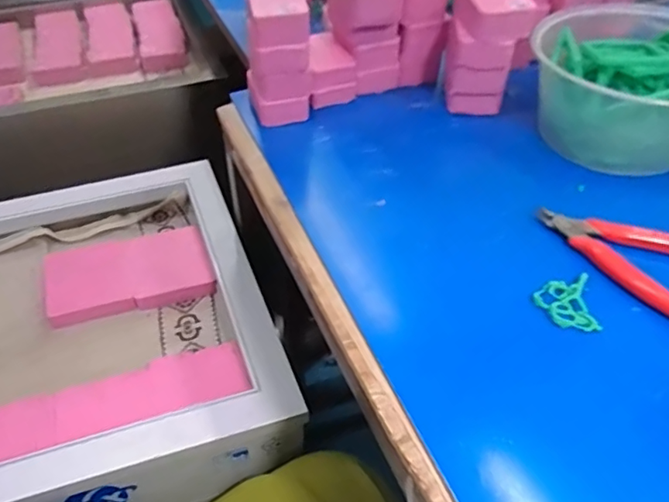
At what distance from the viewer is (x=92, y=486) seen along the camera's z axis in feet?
1.37

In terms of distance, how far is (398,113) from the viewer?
53.0cm

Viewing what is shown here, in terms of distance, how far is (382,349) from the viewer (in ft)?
1.08

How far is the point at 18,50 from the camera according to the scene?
2.922 feet

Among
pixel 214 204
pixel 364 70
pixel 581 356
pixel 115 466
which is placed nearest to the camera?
pixel 581 356

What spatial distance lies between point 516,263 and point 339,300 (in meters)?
0.12

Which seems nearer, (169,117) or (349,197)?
(349,197)

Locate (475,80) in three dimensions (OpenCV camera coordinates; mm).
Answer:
(119, -145, 495)

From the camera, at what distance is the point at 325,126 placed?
505 mm

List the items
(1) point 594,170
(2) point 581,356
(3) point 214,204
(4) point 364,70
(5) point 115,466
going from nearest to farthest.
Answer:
(2) point 581,356
(5) point 115,466
(1) point 594,170
(4) point 364,70
(3) point 214,204

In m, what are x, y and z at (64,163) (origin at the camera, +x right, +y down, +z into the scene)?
(-0.446, -0.144, 0.870)

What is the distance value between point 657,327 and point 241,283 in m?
0.39

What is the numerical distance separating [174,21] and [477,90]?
653 millimetres

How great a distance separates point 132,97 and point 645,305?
678mm

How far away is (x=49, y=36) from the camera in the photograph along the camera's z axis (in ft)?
3.09

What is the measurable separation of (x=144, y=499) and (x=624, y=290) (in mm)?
423

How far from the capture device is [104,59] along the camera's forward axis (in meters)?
0.86

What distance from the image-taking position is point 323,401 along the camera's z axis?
3.514ft

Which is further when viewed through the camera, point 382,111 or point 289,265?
point 382,111

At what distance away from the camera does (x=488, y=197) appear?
439 mm

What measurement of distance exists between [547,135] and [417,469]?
1.061ft

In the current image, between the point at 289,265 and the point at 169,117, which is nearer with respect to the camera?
the point at 289,265

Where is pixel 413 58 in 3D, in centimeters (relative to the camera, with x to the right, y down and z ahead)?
(7.3, -18.2, 54.3)
